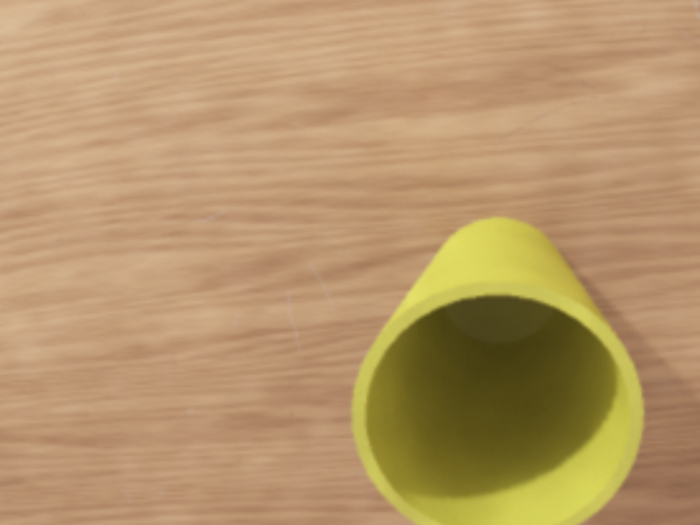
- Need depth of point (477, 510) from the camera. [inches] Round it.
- Approx. 8 inches
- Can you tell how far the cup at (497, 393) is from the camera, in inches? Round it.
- Approx. 11 inches
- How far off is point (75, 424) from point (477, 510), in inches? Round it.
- Approx. 8 inches
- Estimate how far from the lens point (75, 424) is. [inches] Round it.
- Approx. 14 inches
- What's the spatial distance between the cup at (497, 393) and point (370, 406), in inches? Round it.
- Approx. 3 inches
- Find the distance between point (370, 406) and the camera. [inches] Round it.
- Approx. 8 inches
